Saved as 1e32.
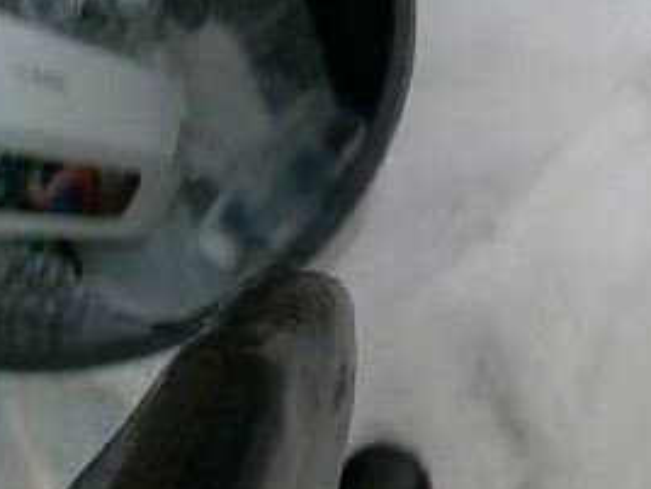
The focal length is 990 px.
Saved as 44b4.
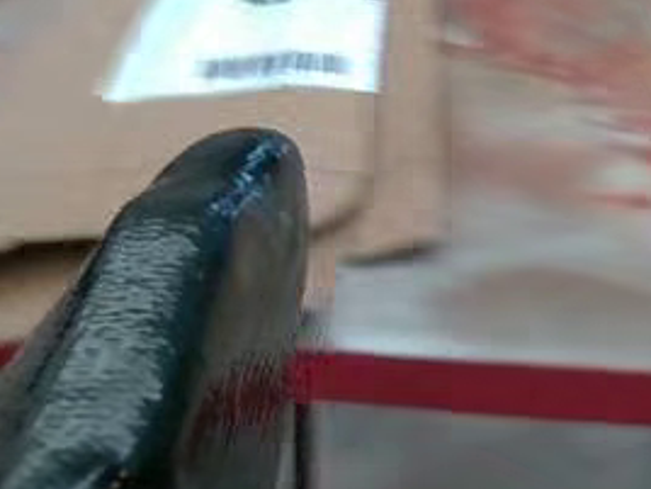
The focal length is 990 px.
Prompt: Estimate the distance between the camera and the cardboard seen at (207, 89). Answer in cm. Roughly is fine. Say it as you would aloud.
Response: Thirty-four centimetres

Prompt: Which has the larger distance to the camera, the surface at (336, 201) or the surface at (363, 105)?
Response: The surface at (363, 105)

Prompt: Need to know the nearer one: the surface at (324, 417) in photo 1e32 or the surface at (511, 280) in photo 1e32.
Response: The surface at (324, 417) in photo 1e32

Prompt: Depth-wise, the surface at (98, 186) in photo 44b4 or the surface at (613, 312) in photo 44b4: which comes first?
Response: The surface at (613, 312) in photo 44b4

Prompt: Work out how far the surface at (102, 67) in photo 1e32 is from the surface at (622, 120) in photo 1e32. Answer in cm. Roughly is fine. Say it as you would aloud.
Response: Thirty-four centimetres

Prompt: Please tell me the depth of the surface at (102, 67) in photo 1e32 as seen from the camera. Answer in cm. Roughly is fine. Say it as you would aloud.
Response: Fifty-six centimetres

